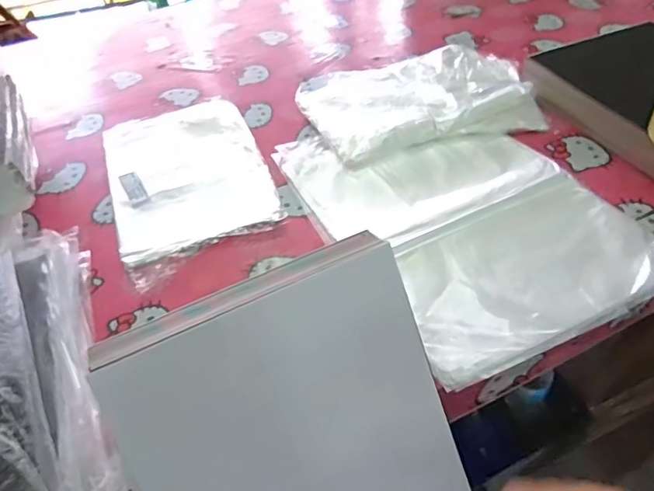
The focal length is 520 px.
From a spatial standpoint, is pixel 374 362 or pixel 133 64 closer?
pixel 374 362

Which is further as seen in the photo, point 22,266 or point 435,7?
point 435,7

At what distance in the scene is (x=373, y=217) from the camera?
67.9 centimetres

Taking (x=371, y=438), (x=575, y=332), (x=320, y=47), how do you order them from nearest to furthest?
(x=371, y=438), (x=575, y=332), (x=320, y=47)

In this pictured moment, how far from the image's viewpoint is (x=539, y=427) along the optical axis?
40.66 inches

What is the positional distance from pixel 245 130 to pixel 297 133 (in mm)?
83

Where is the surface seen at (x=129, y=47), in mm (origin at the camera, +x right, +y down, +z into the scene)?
(-440, -442, 1165)

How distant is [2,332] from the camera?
1.680ft

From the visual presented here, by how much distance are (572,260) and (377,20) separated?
76.9cm

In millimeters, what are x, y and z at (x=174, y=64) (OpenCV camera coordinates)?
(-310, -368, 1062)

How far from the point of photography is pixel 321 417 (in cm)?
44.7

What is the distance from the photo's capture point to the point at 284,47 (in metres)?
1.10

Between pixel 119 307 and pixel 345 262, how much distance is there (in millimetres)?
310

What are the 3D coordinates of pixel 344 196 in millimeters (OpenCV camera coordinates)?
(24, -68, 718)

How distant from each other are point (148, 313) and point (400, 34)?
31.07 inches

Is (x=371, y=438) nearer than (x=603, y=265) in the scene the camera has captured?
Yes

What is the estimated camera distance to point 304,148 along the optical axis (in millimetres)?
807

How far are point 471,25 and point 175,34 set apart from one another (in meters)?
0.66

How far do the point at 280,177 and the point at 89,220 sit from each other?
10.87 inches

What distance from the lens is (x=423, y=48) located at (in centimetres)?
103.7

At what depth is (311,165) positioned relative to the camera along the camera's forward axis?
76.6 cm

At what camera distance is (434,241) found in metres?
0.65

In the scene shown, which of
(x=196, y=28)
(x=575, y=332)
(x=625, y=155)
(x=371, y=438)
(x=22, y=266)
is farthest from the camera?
(x=196, y=28)
